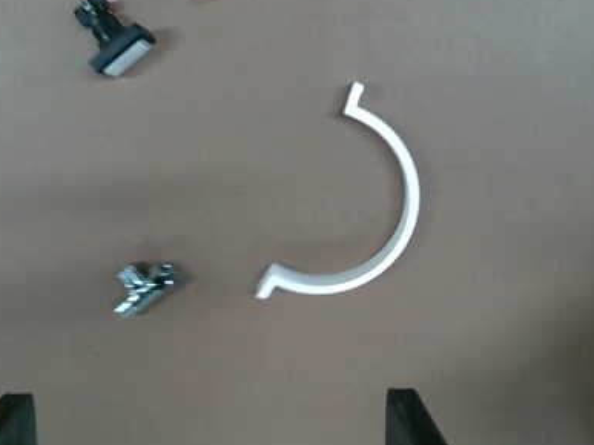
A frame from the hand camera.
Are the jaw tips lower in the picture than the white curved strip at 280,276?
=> Yes
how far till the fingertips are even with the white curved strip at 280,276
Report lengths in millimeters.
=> 329 millimeters
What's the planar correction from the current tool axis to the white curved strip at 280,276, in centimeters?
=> Right by 3.3 centimeters, down by 4.7 centimeters
